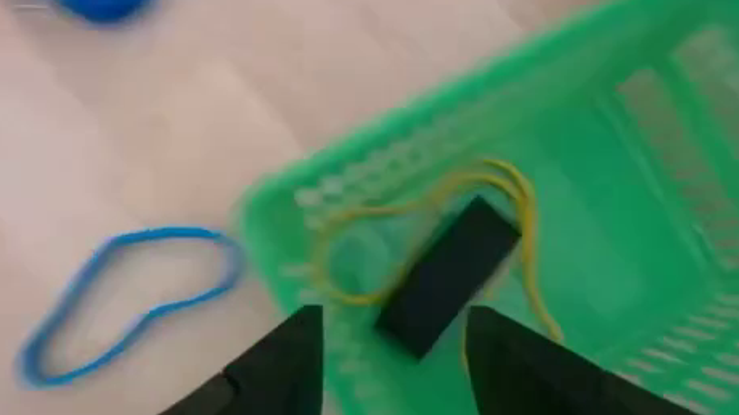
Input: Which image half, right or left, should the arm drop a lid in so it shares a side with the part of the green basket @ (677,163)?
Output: Right
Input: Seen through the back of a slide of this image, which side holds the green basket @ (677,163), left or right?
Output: Left
